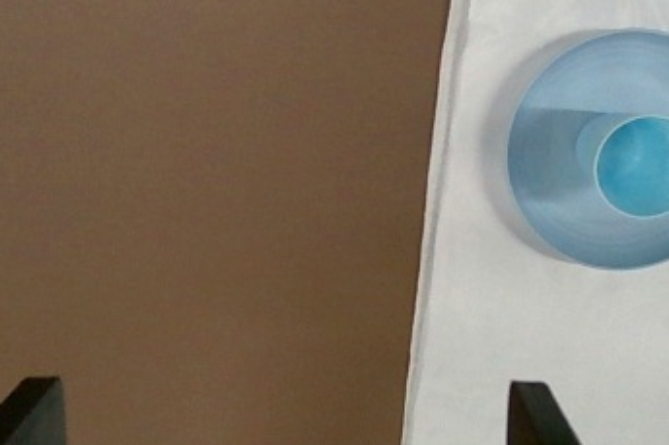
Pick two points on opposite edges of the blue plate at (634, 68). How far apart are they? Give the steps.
Physical span ≈ 19.7 cm
Edges: (628, 30), (628, 267)
Apparent span = 267 − 30 = 237 px
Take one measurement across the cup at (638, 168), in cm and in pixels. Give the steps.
Physical span ≈ 7.7 cm
Edges: (638, 115), (638, 216)
Apparent span = 216 − 115 = 101 px
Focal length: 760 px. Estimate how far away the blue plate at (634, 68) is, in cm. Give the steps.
Depth = focal length × physical span ÷ apparent span = 760 × 19.7 ÷ 237 = 63.2 cm
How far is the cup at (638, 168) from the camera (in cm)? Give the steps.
Depth = focal length × physical span ÷ apparent span = 760 × 7.7 ÷ 101 = 57.9 cm
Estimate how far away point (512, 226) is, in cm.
63.9
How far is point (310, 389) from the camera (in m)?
0.663
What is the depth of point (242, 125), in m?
0.629
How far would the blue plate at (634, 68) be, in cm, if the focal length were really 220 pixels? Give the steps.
Depth = focal length × physical span ÷ apparent span = 220 × 19.7 ÷ 237 = 18.3 cm
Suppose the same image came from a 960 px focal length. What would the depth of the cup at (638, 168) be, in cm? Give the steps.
Depth = focal length × physical span ÷ apparent span = 960 × 7.7 ÷ 101 = 73.2 cm
